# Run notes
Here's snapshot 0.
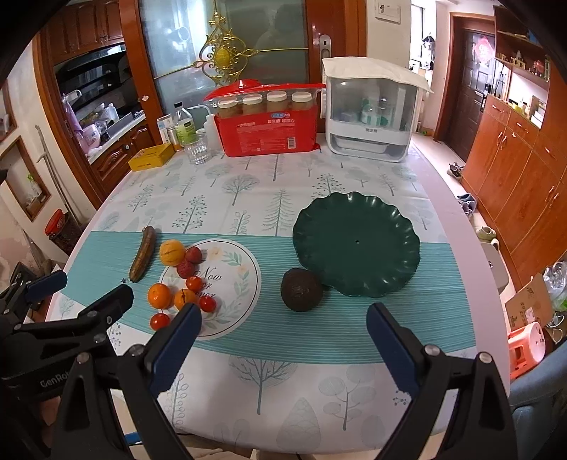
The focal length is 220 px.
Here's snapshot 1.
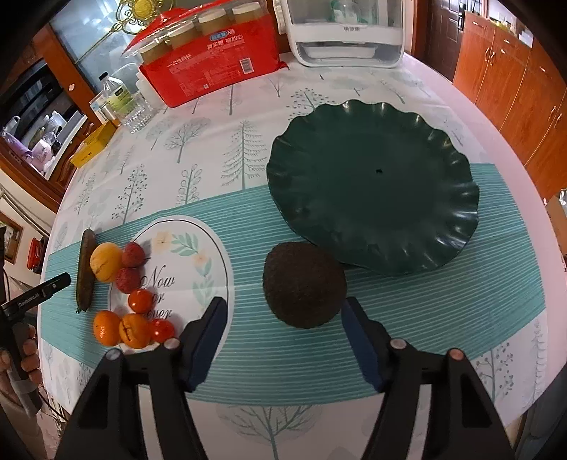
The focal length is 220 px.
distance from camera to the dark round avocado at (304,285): 13.7 cm
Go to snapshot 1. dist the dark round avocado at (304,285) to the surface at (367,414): 13.4 cm
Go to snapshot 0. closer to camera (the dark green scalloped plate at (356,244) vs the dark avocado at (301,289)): The dark avocado
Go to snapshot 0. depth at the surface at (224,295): 34.7 cm
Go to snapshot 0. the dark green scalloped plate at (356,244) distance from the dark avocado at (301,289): 15.4 cm
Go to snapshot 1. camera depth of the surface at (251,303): 19.2 cm
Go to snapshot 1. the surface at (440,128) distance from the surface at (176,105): 53.8 cm
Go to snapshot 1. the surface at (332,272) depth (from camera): 14.1 cm
